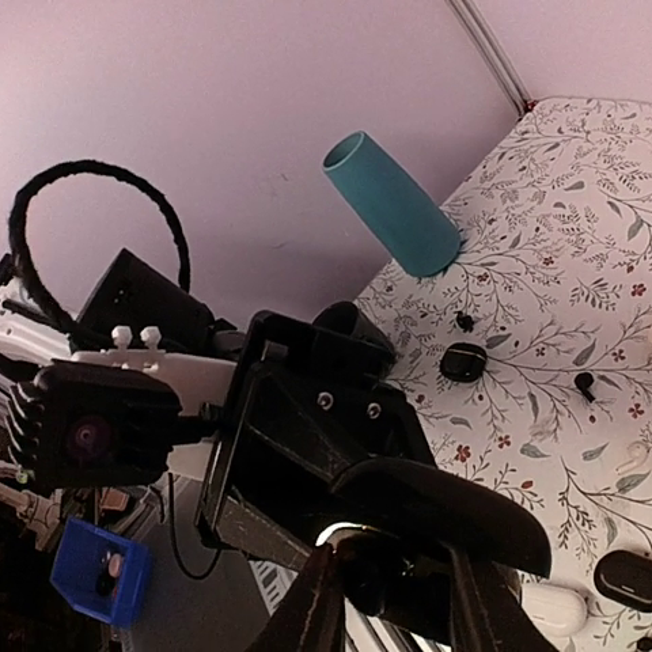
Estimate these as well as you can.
[request] In standard image coordinates, is the x value of the black charging case near 628,577 greater than half the image width?
[reply] yes
[request] Would the black charging case near 628,577 survive a crop that discards the left half of the image?
[reply] yes
